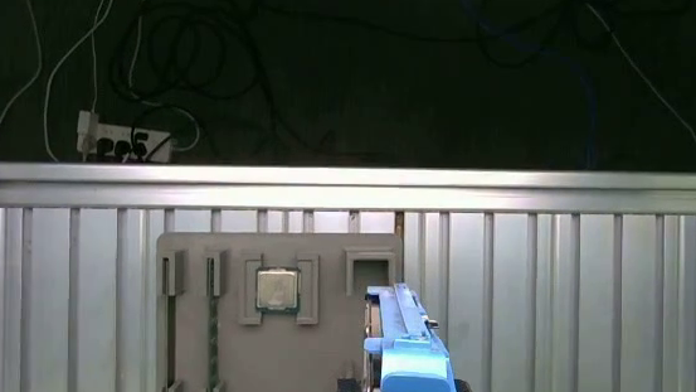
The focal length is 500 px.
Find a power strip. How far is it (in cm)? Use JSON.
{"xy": [106, 141], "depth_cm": 122.0}
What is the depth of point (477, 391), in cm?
43.7
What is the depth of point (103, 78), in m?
1.228
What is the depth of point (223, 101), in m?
1.241
